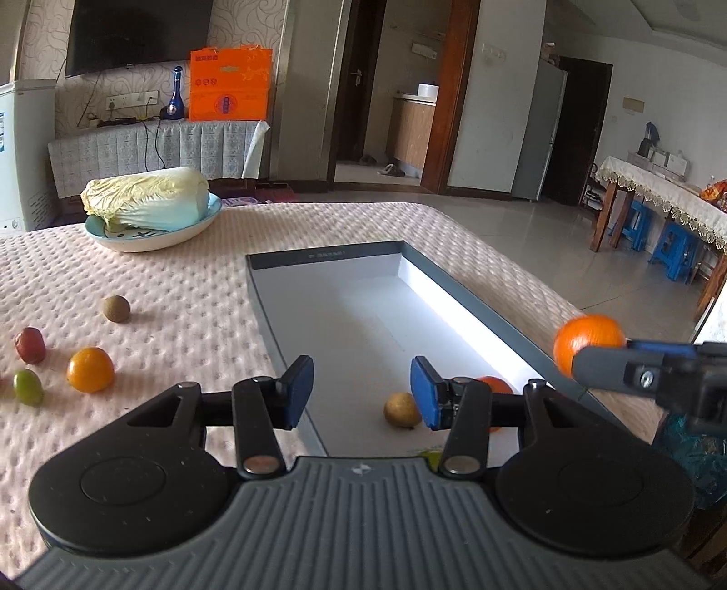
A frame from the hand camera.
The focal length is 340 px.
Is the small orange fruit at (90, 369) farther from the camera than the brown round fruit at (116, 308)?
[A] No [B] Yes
A
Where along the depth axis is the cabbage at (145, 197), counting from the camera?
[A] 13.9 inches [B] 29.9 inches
A
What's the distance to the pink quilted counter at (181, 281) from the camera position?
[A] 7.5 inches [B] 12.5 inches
B
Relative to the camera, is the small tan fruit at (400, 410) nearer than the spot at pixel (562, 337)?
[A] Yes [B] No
B
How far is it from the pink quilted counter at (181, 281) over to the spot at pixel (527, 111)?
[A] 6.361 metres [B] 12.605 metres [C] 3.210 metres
C
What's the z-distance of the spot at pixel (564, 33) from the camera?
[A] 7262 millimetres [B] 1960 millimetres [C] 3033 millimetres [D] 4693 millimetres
C
